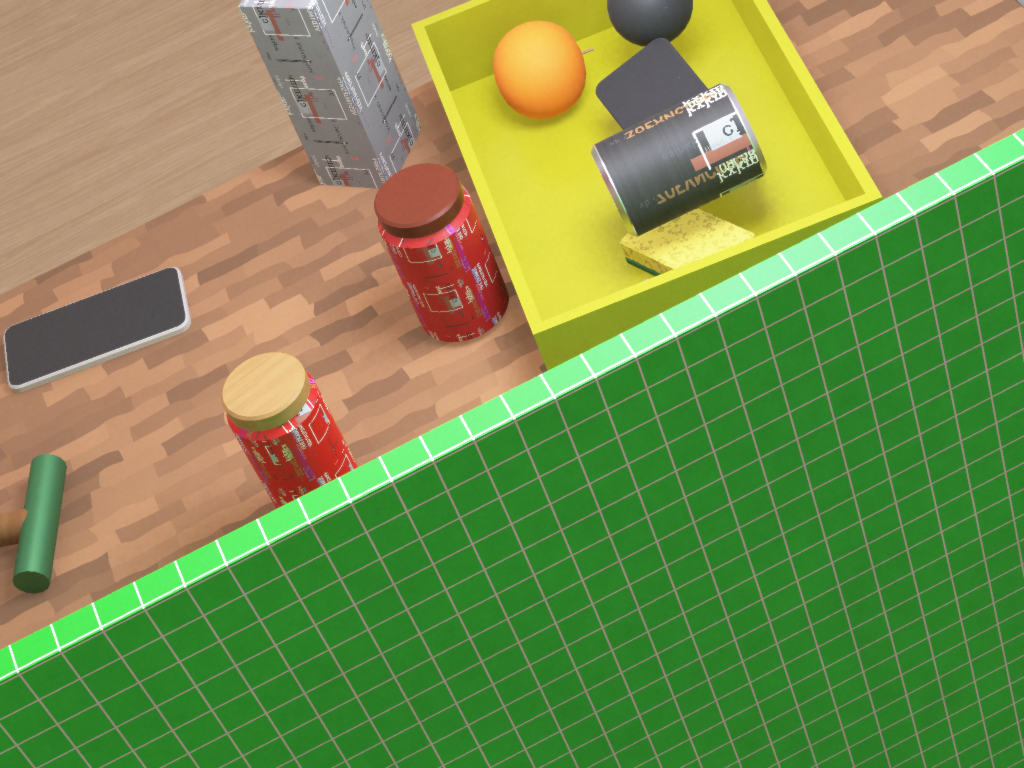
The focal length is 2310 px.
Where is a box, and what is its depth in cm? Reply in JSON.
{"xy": [337, 86], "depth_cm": 177.8}
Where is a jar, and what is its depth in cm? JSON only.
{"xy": [284, 426], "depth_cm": 154.4}
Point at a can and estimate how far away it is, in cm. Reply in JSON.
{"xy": [679, 159], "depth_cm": 163.4}
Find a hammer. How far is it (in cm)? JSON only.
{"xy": [36, 524], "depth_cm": 168.4}
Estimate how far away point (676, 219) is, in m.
1.708
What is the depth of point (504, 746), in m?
1.385
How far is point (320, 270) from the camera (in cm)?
181.8
